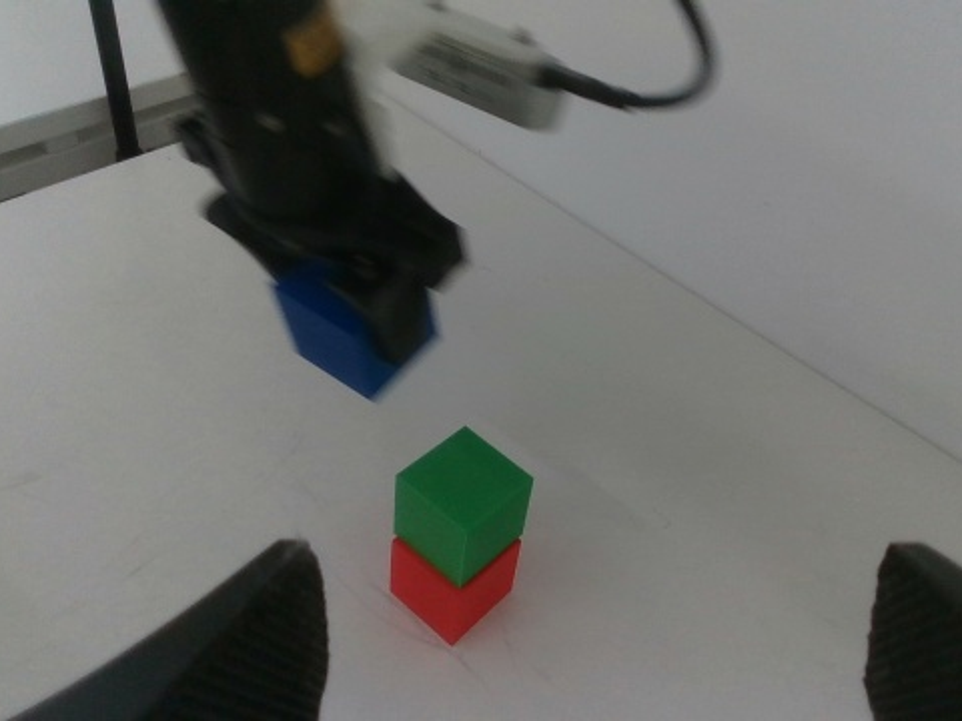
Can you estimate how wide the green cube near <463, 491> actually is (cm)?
~6.6 centimetres
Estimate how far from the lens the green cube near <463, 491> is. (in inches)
~17.5 inches
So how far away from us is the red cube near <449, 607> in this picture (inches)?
~18.9 inches
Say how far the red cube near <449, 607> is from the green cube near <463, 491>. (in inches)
~3.0 inches
